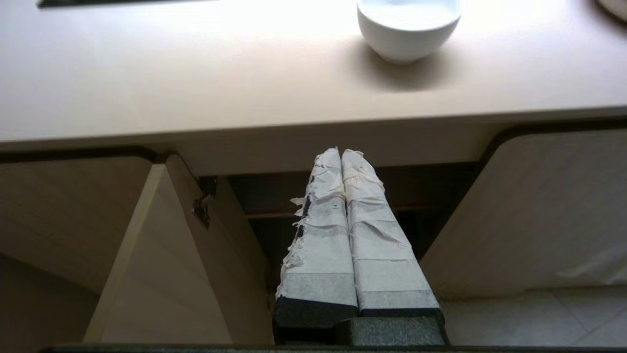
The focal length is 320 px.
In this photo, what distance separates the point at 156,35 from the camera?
1.311 ft

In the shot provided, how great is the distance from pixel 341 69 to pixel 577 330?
1190 mm

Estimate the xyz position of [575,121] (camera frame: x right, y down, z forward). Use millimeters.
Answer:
(303, -69, 361)

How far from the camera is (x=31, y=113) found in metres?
0.342

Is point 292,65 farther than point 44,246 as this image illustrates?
No

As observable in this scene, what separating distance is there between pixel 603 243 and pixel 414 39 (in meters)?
0.710

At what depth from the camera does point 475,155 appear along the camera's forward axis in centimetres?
41.5

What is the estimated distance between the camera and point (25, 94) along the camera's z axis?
0.355 meters

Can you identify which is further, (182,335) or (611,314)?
(611,314)

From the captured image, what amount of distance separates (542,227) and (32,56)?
0.862 metres

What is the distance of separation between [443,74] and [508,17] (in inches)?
5.83

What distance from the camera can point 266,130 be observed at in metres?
0.336

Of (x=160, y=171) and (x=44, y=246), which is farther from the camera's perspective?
(x=44, y=246)

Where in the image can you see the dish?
[408, 27]

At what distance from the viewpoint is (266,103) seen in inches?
13.29

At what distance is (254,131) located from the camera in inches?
13.23

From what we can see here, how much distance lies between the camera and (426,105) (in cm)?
33.0

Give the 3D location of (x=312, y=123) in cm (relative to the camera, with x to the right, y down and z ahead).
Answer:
(-0.1, -6.0, 33.0)
